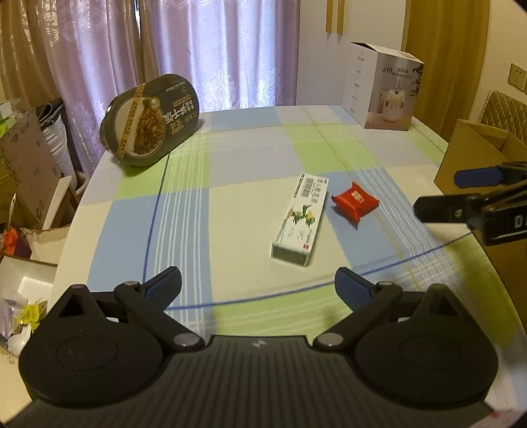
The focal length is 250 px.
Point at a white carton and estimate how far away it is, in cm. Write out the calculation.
Location: (295, 238)
Opposite edges: (286, 213), (318, 223)
Span in the image = √((318 - 286)² + (223 - 213)²) = 34 px
True span ≈ 3.5 cm
Distance = focal length × true span / span in the image = 250 × 3.5 / 34 = 25.7 cm
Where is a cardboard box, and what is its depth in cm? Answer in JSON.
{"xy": [383, 82], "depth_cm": 40.6}
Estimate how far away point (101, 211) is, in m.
0.276
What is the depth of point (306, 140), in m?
0.422
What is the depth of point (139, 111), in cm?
30.3
